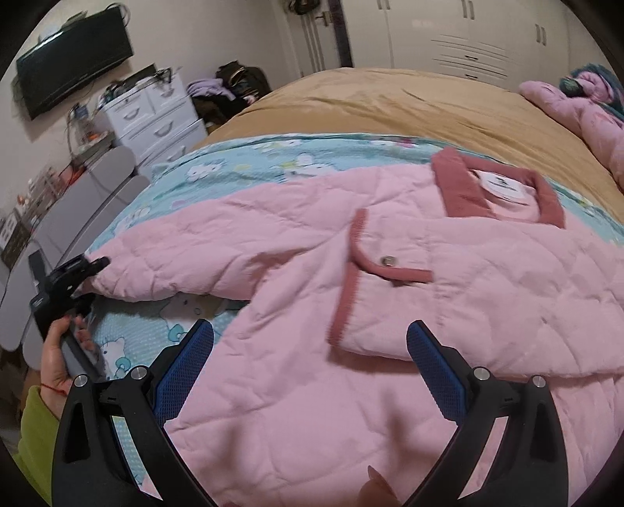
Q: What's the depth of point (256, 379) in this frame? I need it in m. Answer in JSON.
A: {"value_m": 0.167}
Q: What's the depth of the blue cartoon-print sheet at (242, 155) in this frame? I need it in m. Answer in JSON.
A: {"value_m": 0.479}
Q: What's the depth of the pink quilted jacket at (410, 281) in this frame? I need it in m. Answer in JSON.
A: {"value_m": 0.178}
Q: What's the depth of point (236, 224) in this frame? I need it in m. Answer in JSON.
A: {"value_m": 0.274}
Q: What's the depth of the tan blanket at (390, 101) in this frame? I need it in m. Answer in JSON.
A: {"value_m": 0.593}
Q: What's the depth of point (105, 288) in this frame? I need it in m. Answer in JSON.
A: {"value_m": 0.243}
